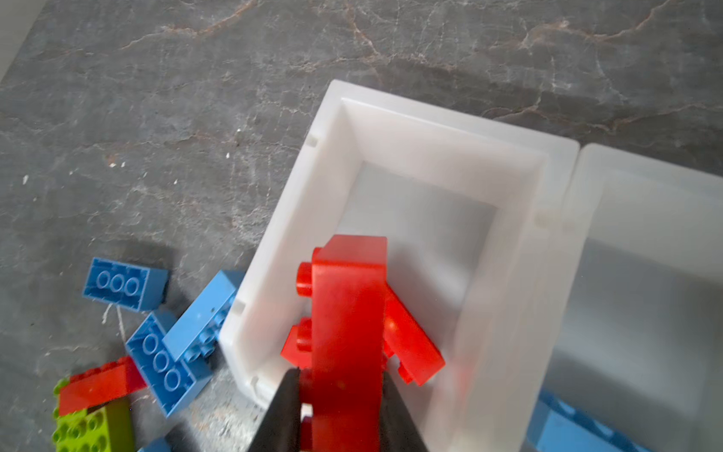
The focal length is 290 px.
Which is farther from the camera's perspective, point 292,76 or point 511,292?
point 292,76

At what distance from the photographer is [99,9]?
12.99 inches

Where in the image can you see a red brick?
(347, 313)

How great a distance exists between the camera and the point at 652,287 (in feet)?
0.58

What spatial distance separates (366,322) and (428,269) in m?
0.13

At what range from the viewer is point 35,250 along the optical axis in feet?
0.90

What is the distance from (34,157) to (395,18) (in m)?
0.42

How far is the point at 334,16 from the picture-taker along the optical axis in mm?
258

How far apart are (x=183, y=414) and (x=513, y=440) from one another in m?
0.23

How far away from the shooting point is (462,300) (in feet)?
0.64

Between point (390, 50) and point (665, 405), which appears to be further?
point (390, 50)

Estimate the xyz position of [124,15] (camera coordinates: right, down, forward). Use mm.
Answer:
(-286, -238, 318)

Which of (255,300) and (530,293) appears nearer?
(530,293)

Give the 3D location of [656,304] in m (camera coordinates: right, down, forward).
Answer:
(0.164, 0.041, 0.176)

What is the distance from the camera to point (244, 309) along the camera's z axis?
0.14 meters

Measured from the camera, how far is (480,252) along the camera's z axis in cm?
19.7

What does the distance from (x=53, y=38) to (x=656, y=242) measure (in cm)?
62.5

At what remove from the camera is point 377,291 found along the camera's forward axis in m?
0.07
